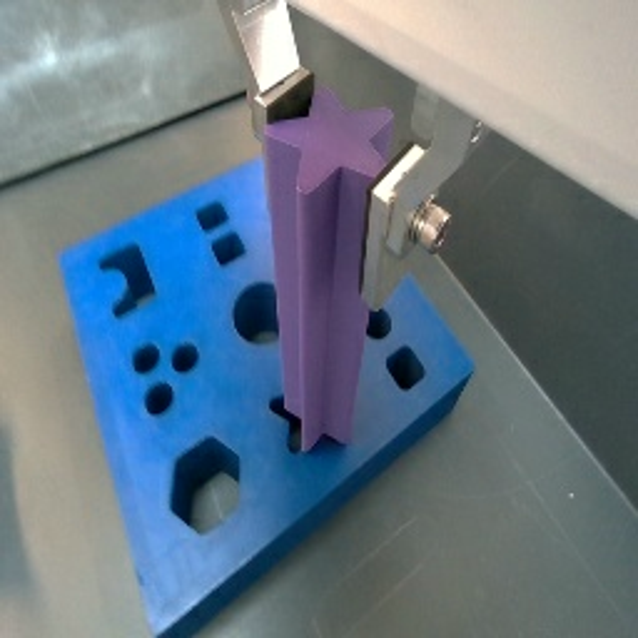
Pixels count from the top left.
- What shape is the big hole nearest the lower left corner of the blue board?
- A hexagon
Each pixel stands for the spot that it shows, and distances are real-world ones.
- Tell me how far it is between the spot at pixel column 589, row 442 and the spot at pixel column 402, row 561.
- about 16.2 cm
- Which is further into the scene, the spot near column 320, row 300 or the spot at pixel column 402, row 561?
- the spot at pixel column 402, row 561
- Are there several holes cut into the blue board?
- Yes, the blue board has several holes cut into it.
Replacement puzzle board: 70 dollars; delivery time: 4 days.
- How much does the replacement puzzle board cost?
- 70 dollars
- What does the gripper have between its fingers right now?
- It is holding a long purple piece with a star-shaped end.
